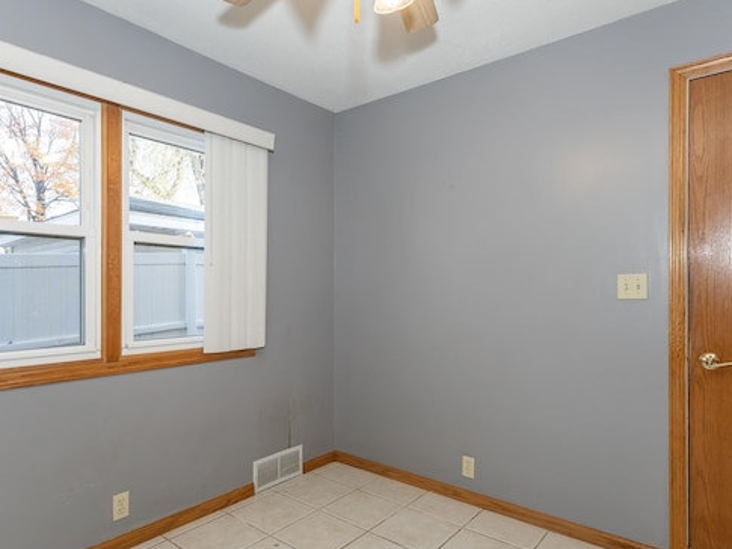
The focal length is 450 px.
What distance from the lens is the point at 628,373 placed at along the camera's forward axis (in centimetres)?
206

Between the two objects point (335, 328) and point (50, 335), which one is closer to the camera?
point (50, 335)

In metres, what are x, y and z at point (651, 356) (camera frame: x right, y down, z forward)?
(1.33, 0.38, 2.00)

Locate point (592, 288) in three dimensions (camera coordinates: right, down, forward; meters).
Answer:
(1.14, 0.07, 2.18)

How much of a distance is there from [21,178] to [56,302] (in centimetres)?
55

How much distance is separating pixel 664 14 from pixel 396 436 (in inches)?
107

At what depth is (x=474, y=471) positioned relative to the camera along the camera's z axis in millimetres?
2575

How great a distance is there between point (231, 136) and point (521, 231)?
1.71m

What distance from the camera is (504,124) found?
2.50 metres

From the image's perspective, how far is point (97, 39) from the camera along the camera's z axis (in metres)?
2.19

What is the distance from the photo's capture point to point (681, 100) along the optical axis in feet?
6.36

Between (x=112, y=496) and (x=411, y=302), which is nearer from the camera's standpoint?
(x=112, y=496)

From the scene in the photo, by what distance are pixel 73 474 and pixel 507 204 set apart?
8.14ft

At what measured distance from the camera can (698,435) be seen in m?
1.89

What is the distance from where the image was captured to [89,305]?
87.0 inches

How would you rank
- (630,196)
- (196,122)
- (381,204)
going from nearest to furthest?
(630,196) < (196,122) < (381,204)

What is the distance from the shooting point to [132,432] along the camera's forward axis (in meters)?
2.29

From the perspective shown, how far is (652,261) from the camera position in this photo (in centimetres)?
200

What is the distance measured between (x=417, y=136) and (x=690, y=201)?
157cm

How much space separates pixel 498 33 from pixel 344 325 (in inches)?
80.6

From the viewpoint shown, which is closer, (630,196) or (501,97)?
(630,196)

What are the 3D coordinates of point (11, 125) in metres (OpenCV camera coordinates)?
(-1.50, -0.63, 2.05)

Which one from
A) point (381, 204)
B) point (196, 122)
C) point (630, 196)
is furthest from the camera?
point (381, 204)
